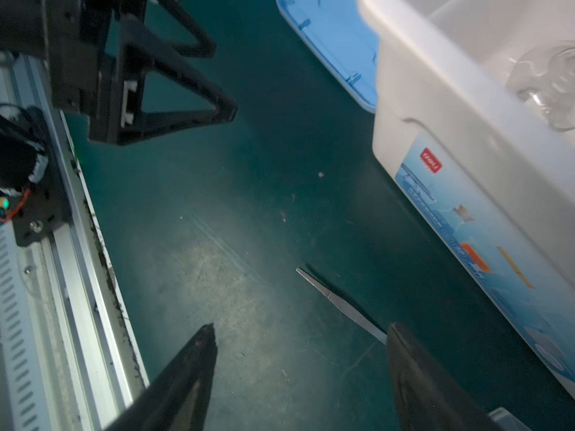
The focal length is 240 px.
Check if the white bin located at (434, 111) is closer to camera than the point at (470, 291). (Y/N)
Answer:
Y
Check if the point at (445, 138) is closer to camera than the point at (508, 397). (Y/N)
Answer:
Y
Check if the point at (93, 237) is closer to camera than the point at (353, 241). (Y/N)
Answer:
N
